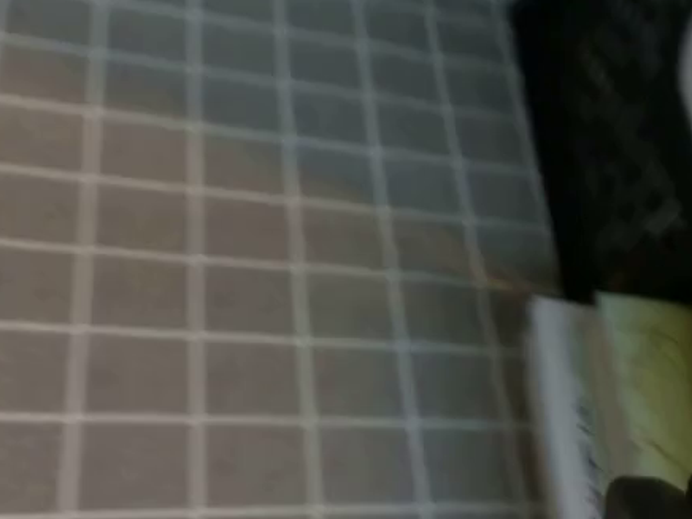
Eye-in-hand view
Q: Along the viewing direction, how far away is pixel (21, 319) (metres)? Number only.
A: 0.402
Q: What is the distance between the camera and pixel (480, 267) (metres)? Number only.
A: 0.514
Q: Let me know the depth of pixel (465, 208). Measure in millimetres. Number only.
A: 537
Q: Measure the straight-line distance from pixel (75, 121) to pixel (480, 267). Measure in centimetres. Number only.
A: 22.2
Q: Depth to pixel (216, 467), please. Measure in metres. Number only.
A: 0.395
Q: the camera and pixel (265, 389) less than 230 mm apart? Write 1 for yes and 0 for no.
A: 0
